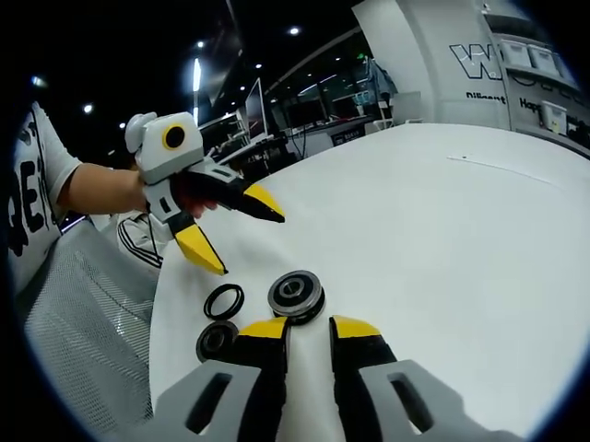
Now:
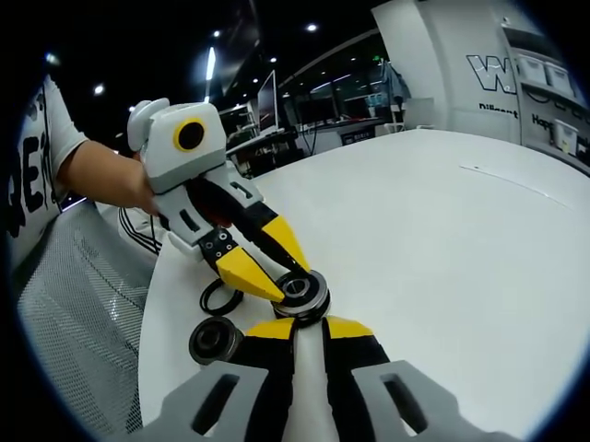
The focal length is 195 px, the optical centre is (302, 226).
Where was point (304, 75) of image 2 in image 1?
[290, 78]
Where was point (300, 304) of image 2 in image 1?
[295, 303]
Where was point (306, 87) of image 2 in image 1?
[293, 90]
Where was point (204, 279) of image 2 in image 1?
[207, 287]
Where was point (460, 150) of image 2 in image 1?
[449, 141]
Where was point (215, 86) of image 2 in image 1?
[203, 97]
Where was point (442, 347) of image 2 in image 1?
[439, 333]
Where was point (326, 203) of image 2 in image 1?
[319, 204]
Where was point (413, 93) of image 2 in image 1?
[399, 88]
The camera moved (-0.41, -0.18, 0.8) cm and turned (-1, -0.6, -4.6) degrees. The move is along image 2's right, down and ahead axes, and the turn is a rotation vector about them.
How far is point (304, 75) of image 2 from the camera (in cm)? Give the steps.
Match in image 1: (290, 78)
Lens distortion: too large to triangulate
Depth by eye ≈ 332.9 cm
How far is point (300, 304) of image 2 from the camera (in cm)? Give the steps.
Match in image 1: (295, 303)
Lens distortion: small
Corrected for the turn = (295, 303) rotated by (1, 0.6, 4.6) degrees = (291, 298)
Parallax in x = 291 − 300 = -9 px, too small to triangulate
Depth by eye ≈ 11.9 cm
